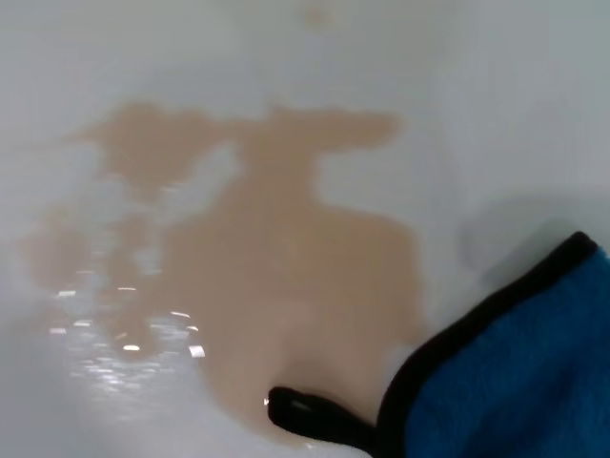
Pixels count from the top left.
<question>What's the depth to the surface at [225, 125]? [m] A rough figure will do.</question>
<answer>0.21 m</answer>
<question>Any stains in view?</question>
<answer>yes</answer>
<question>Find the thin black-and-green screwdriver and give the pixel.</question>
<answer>I don't see any thin black-and-green screwdriver in this image.</answer>
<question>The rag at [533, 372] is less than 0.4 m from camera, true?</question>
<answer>yes</answer>
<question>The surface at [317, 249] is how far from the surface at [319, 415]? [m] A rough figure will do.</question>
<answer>0.06 m</answer>
